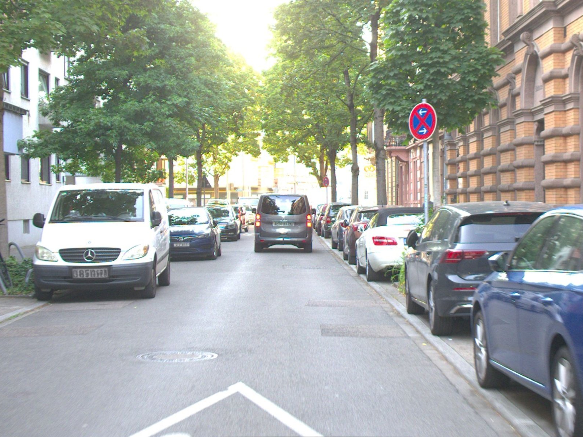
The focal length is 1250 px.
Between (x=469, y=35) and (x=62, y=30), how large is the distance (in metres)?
6.53

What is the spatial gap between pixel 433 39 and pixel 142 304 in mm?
6342

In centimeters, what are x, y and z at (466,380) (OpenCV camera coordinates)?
(150, 139, 1074)

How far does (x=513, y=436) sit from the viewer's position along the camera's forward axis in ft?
26.8

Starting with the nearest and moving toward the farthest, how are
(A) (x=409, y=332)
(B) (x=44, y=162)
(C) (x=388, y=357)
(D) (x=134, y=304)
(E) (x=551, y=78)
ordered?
(C) (x=388, y=357)
(A) (x=409, y=332)
(D) (x=134, y=304)
(E) (x=551, y=78)
(B) (x=44, y=162)

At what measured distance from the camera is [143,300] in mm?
19261

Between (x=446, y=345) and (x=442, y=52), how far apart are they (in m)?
8.15

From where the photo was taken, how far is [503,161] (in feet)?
127

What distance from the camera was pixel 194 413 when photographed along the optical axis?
8838 mm

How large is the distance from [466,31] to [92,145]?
53.8 ft

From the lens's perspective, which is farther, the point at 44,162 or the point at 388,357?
the point at 44,162

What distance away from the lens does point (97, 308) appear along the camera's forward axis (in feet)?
59.1

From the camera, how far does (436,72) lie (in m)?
20.2

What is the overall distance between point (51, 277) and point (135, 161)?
18.6 m

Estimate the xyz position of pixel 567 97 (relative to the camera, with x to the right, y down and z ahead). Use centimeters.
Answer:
(625, -273, 2823)

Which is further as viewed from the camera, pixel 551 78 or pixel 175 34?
pixel 175 34

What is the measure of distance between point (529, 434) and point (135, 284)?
11.9 meters

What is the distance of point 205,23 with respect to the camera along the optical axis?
35.9 m

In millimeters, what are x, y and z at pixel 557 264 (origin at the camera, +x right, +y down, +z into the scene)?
(1748, 297, 8179)

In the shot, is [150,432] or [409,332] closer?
[150,432]

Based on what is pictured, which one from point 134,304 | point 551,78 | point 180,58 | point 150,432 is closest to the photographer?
point 150,432

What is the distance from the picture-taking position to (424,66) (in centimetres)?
2109

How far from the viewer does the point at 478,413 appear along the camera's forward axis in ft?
29.3
